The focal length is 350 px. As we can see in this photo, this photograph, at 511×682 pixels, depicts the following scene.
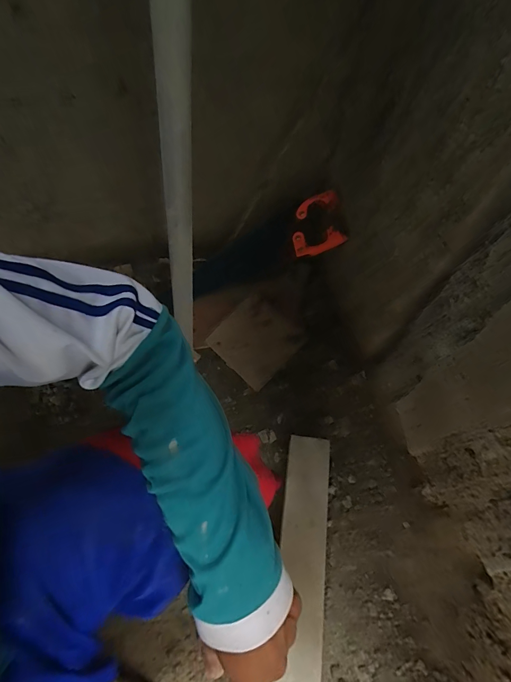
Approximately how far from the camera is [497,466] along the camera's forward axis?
385 mm

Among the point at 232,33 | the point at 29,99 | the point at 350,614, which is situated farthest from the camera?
the point at 350,614

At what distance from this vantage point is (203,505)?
0.854 ft

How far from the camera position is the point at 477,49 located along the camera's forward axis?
364mm

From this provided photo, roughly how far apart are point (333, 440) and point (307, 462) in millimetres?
84

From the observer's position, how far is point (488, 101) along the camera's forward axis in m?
0.35

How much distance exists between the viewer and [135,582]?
0.32m

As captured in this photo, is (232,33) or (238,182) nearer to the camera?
(232,33)

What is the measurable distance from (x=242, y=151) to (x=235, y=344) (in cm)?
42.4

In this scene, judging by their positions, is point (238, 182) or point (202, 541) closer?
point (202, 541)

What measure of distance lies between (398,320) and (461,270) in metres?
0.17

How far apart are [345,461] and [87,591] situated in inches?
19.49

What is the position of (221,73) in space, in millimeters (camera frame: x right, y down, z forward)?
(-51, -400, 517)

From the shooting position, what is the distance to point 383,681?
1.753 ft

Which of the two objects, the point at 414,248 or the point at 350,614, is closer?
the point at 414,248

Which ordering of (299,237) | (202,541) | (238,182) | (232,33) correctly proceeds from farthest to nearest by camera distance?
(238,182), (299,237), (232,33), (202,541)

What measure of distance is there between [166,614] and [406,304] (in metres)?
0.64

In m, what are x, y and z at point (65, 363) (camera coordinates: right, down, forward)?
(-0.135, 0.016, 0.246)

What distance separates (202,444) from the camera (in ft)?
0.92

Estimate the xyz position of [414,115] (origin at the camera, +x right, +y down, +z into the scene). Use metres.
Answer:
(0.213, -0.302, 0.463)

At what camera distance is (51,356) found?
23.3 centimetres

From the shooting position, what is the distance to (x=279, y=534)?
0.59m

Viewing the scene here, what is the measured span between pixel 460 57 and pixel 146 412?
0.50 metres
